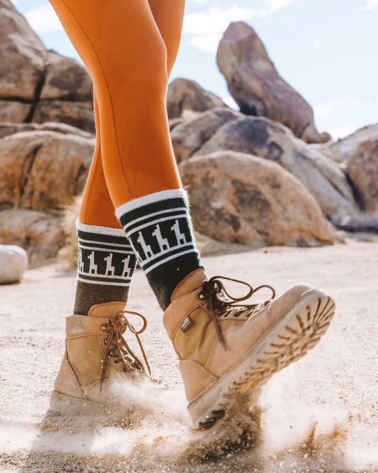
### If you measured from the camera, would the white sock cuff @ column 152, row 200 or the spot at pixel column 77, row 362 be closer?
white sock cuff @ column 152, row 200

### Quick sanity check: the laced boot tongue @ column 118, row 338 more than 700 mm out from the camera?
Yep

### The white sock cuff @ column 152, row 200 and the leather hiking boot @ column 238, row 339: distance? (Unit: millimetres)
242

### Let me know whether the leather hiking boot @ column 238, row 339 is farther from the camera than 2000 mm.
Nope

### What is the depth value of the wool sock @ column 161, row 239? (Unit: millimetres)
979

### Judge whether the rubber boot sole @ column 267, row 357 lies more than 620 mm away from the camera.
Yep

